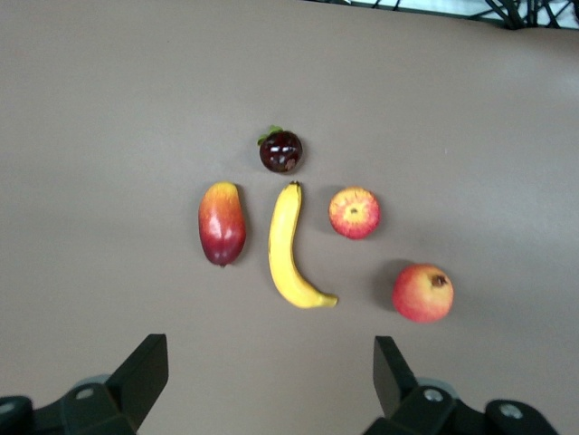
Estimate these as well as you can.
Prompt: Straight-line distance, the banana seen at (298,292) to the apple seen at (422,294)?
1: 16.9cm 2: 8.9cm 3: 4.6cm 4: 2.4cm
Response: 1

Prompt: Tell me how wide the apple seen at (422,294) is.
1: 4.2cm 2: 2.3cm 3: 7.6cm 4: 13.8cm
Response: 3

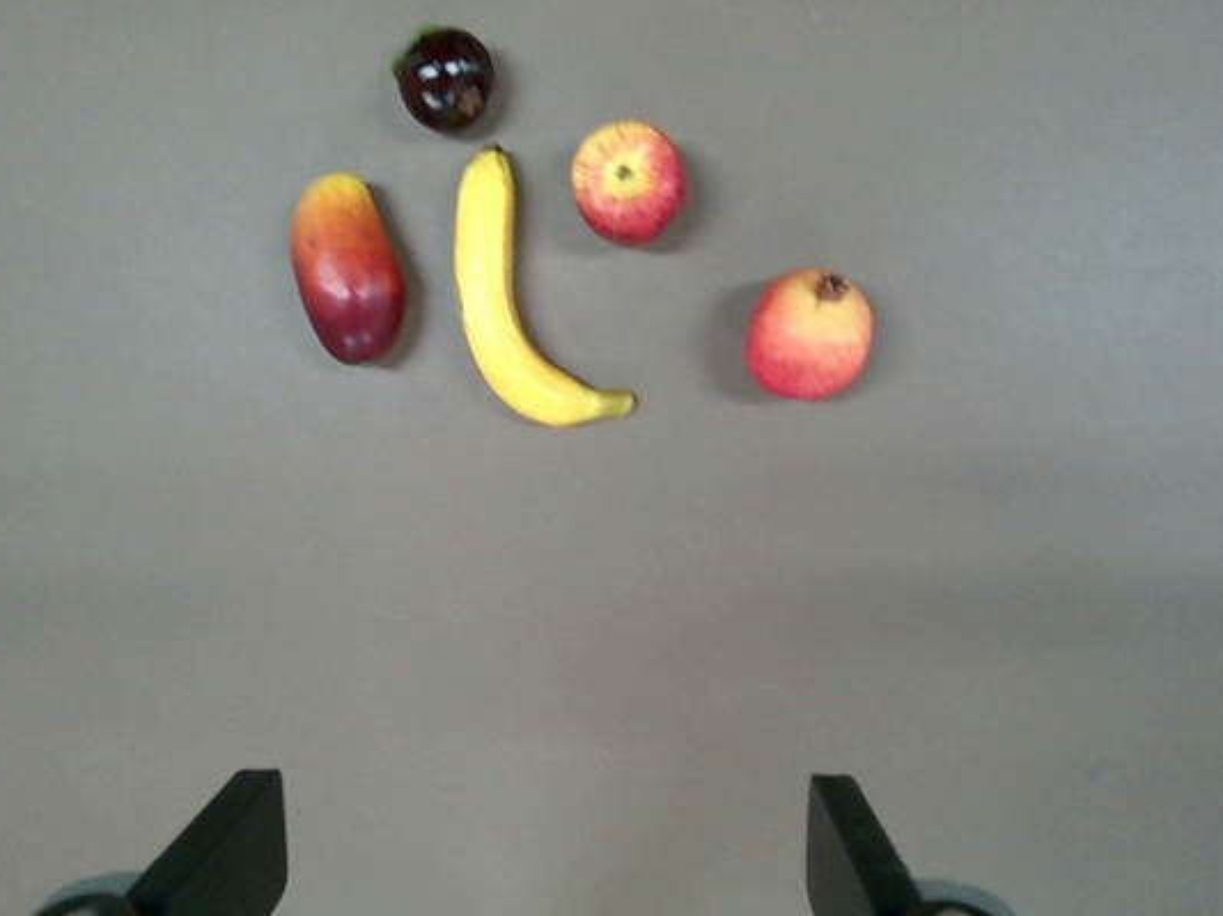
Prompt: Straight-line distance, the apple seen at (811,331) to the banana seen at (515,370)?
1: 9.9cm 2: 18.7cm
Response: 2

